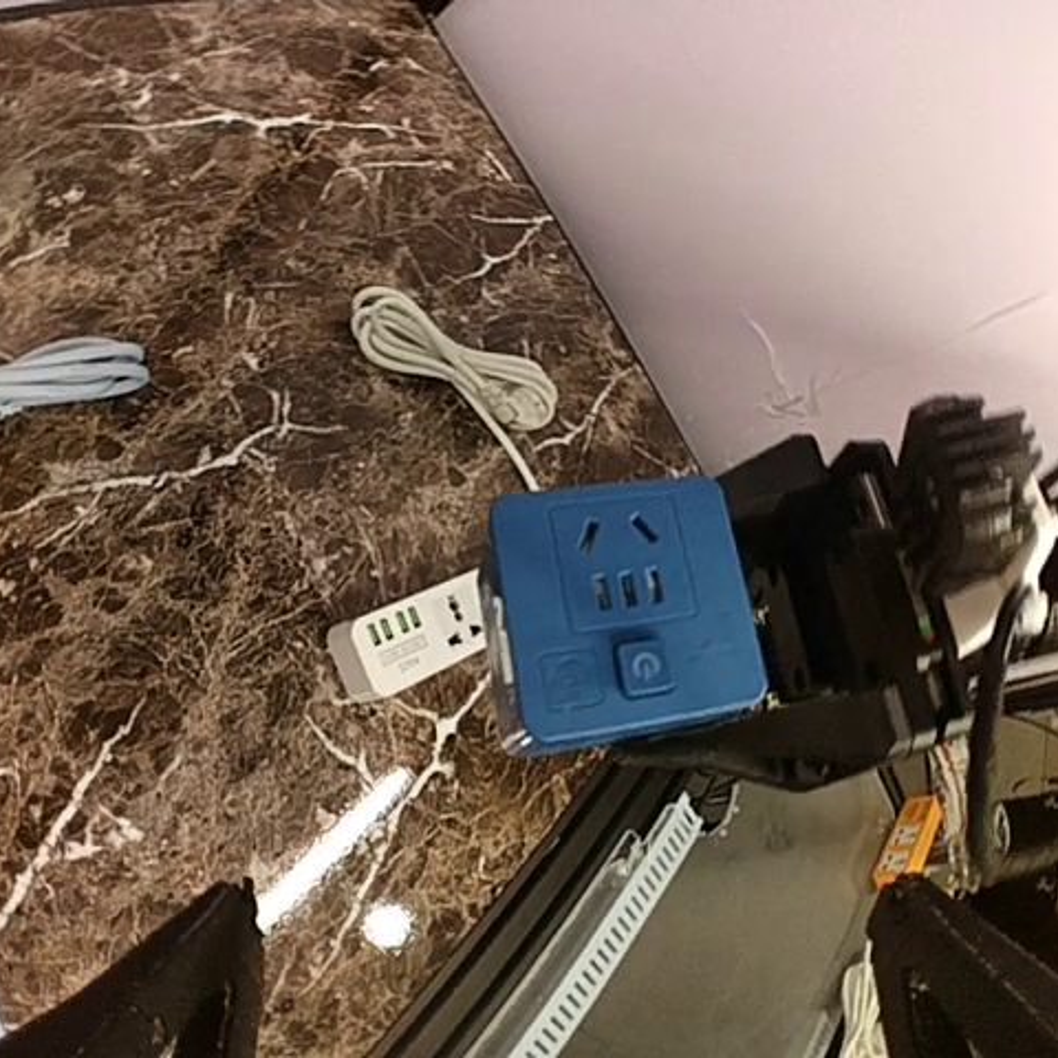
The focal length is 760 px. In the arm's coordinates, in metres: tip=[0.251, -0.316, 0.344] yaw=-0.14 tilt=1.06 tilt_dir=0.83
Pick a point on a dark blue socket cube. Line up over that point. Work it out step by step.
Dark blue socket cube: at (618, 622)
Spot straight below the gripper: (97, 824)
Error right in the image ≈ 0.052 m
Error up in the image ≈ 0.061 m
Image right, in the arm's axes = (cos(yaw), sin(yaw)) = (cos(-0.14), sin(-0.14)) = (0.990, -0.140)
Image up, in the arm's axes = (-sin(yaw), cos(yaw)) = (0.140, 0.990)
Move = error right × image right + error up × image up = 0.052 × (0.990, -0.140) + 0.061 × (0.140, 0.990) = (0.060, 0.053) m
New position = tip + move = (0.251, -0.316) + (0.060, 0.053) = (0.311, -0.263) m
Distance to move = √(0.060² + 0.053²) = 0.080 m
Lined up to begin with (within 0.02 m)? 0.080 ≥ 0.02, so no
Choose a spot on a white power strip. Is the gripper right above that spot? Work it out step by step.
White power strip: at (408, 640)
Spot straight below the gripper: (97, 824)
Error right in the image ≈ 0.165 m
Error up in the image ≈ 0.123 m
Image right, in the arm's axes = (cos(yaw), sin(yaw)) = (cos(-0.14), sin(-0.14)) = (0.990, -0.140)
Image up, in the arm's axes = (-sin(yaw), cos(yaw)) = (0.140, 0.990)
Move = error right × image right + error up × image up = 0.165 × (0.990, -0.140) + 0.123 × (0.140, 0.990) = (0.181, 0.099) m
New position = tip + move = (0.251, -0.316) + (0.181, 0.099) = (0.432, -0.217) m
Distance to move = √(0.181² + 0.099²) = 0.206 m
Lined up (within 0.02 m)? 0.206 ≥ 0.02, so no
